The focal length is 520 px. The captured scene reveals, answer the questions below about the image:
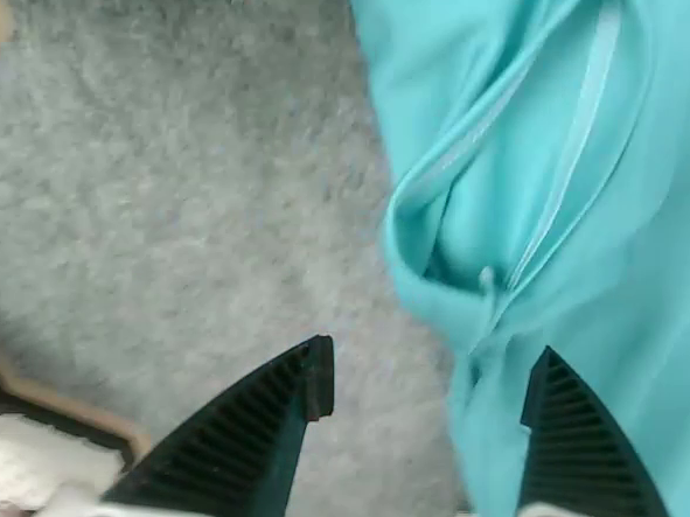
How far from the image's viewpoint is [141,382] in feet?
0.744

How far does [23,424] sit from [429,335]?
18.2 cm

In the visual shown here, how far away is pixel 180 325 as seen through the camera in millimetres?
211

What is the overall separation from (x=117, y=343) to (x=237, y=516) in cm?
15.8

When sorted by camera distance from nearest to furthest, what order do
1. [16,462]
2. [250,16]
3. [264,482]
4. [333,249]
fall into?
[264,482]
[250,16]
[333,249]
[16,462]

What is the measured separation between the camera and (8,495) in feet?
0.791

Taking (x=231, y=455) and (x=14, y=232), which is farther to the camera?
(x=14, y=232)

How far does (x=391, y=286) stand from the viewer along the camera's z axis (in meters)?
0.195

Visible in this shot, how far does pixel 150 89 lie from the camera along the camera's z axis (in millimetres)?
168

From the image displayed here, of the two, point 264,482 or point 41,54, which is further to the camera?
point 41,54

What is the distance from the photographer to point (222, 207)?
185 mm

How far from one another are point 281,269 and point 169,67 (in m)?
0.076

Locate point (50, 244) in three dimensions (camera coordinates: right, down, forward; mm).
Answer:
(-107, -5, 198)

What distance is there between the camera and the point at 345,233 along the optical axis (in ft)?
0.611

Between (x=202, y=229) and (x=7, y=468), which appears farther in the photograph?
(x=7, y=468)

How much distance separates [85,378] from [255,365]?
2.92 inches

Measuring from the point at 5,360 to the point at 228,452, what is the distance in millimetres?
183

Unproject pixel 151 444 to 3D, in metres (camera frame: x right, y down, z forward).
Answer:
(-0.089, 0.085, 0.245)

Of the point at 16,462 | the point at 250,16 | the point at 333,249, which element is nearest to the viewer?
the point at 250,16

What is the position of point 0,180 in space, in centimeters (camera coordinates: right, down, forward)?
(-11.9, -2.7, 18.7)

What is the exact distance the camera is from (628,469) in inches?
3.26

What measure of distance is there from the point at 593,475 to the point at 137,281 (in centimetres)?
17.1

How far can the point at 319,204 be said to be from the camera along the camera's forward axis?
0.182 meters
